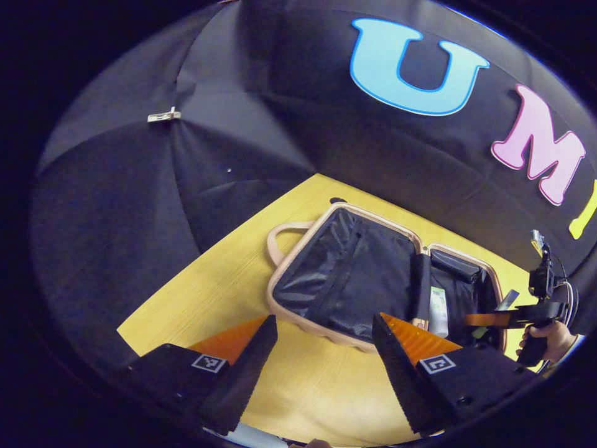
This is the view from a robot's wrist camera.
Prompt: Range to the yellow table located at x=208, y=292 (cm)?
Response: Around 29.1 cm.

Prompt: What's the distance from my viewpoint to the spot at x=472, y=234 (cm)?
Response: 45.5 cm.

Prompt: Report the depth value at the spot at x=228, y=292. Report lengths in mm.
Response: The camera is 300 mm from the spot at x=228, y=292.

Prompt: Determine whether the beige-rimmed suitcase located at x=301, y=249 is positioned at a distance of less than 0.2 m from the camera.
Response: no

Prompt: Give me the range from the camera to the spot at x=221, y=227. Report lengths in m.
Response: The camera is 0.659 m from the spot at x=221, y=227.

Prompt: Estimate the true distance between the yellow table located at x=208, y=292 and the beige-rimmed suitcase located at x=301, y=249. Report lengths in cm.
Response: 18.3 cm

